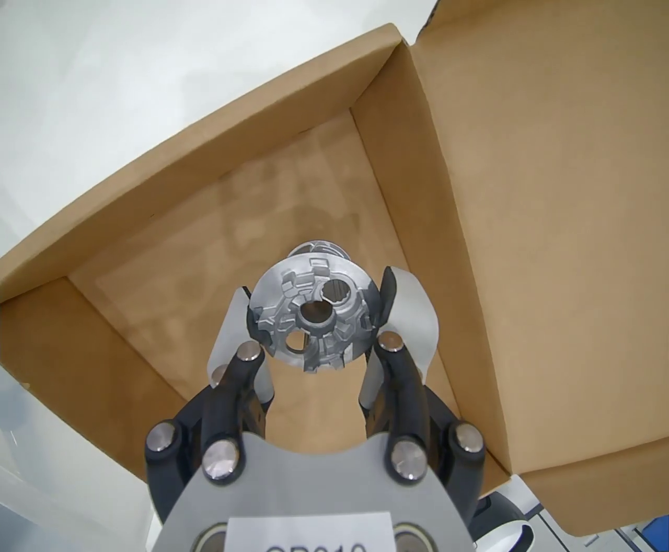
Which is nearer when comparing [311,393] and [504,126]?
[504,126]

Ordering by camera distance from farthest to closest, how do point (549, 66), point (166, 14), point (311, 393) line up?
point (311, 393) > point (166, 14) > point (549, 66)

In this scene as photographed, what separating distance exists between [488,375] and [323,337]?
0.403 feet

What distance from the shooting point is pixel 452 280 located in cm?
14.3

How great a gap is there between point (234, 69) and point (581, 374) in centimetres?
28.1

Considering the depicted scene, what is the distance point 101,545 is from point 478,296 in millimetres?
446

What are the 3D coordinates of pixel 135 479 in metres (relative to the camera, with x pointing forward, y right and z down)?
(0.221, -0.169, 0.183)

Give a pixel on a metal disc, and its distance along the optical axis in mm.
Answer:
[313, 318], 115 mm

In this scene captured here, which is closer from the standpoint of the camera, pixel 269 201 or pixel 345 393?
pixel 269 201

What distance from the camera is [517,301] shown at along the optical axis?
12.8cm

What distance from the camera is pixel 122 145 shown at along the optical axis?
0.468 feet

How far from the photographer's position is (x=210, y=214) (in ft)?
0.522

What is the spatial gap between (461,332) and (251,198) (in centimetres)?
16.2

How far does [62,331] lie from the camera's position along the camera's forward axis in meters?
0.143

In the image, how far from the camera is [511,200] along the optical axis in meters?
0.104

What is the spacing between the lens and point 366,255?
0.183 m

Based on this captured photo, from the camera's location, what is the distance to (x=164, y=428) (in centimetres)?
7.0

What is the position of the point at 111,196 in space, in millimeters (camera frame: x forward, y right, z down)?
(86, -74, -29)
